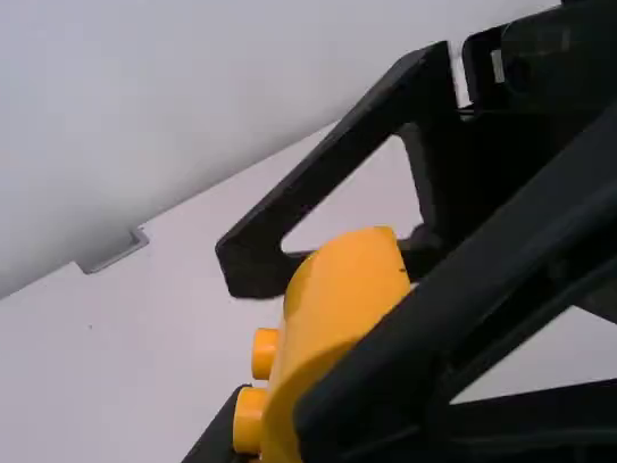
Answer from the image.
What distance separates pixel (105, 346) from the camera?
13.8 inches
How far does pixel (261, 160) lie from the point of view of this shot?
21.0 inches
Estimate the distance from the camera to pixel (57, 114).
14.9 inches
Okay, pixel (143, 225) versus pixel (138, 297): which one's closer to the camera?
pixel (138, 297)
If you measured from the camera, how much farther would pixel (203, 229) be than pixel (18, 6)?
4.8 inches
